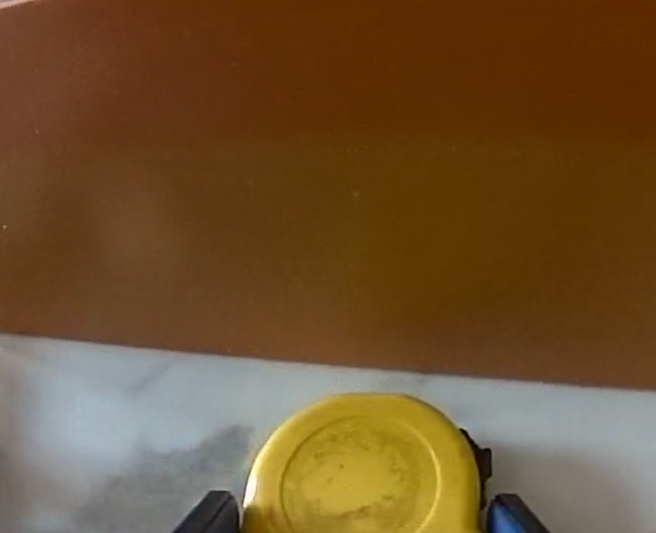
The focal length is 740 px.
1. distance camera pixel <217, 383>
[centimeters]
19.2
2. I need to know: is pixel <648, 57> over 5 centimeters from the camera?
Yes
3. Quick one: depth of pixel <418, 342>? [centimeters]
17.2
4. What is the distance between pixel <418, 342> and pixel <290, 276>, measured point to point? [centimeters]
3.4
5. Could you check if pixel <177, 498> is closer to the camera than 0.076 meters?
No
